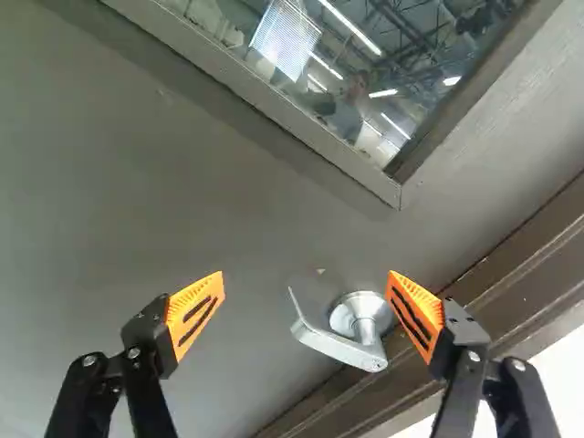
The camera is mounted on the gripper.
From the camera's viewpoint, the farther of the spot at pixel (277,360) and the spot at pixel (185,173) is the spot at pixel (277,360).
From the camera's viewpoint, the farther of the spot at pixel (57,292) and the spot at pixel (295,188) is the spot at pixel (57,292).
From the camera's viewpoint, the farther of the spot at pixel (198,317) and the silver lever handle at pixel (339,345) is the silver lever handle at pixel (339,345).
From the camera's viewpoint, the farther of the spot at pixel (268,127) and the spot at pixel (245,213) is the spot at pixel (245,213).
The real-world distance between the spot at pixel (57,292) and the silver lever handle at pixel (339,345) is approximately 385 millimeters.
